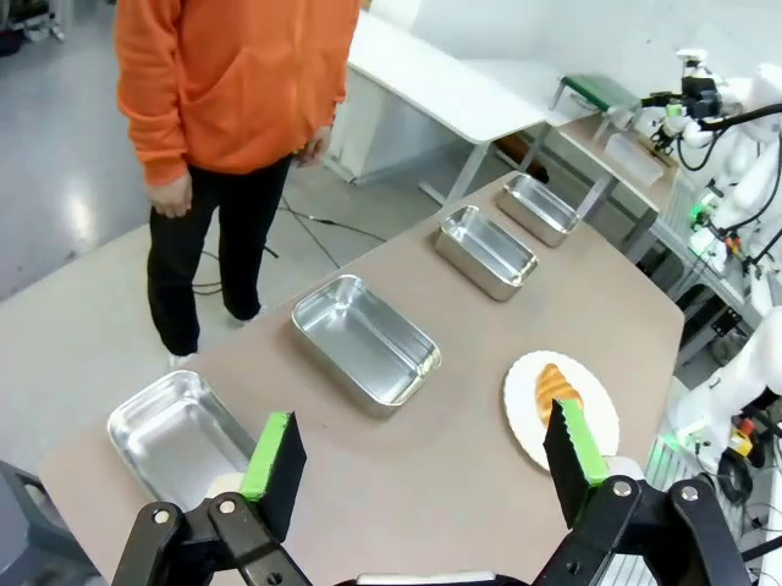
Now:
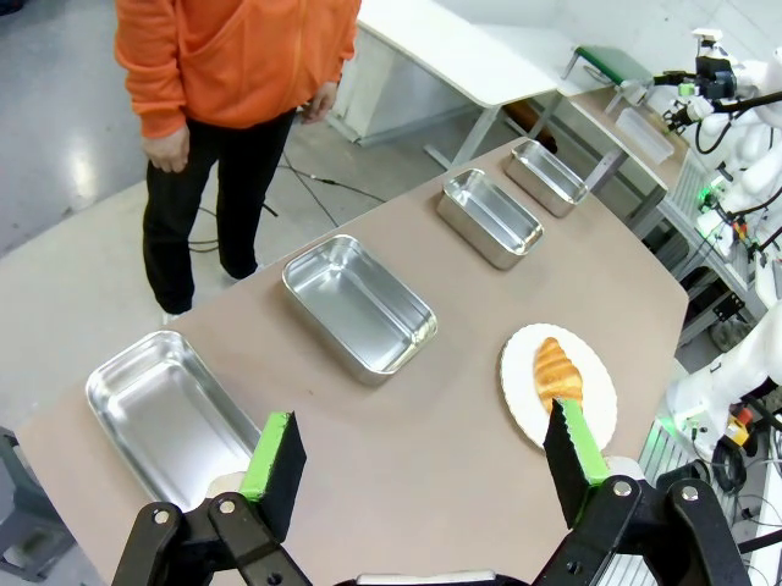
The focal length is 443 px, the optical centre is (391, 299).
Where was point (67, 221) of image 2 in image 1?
[71, 265]
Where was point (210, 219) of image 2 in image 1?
[213, 262]
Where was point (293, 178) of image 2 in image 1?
[292, 220]
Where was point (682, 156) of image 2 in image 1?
[672, 177]
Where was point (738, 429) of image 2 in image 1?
[742, 440]
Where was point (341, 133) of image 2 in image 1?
[337, 174]
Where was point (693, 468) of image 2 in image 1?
[697, 479]
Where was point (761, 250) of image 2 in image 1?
[756, 263]
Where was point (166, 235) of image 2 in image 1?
[171, 278]
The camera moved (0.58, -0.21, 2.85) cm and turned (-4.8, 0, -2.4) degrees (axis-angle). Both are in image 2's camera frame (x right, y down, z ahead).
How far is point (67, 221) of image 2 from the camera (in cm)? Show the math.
Same point in image 1: (71, 265)
Lens distortion: too large to triangulate
Depth by eye ≈ 142.8 cm
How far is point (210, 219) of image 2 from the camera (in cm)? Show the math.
Same point in image 1: (213, 262)
Lens distortion: too large to triangulate
Depth by eye ≈ 163.7 cm
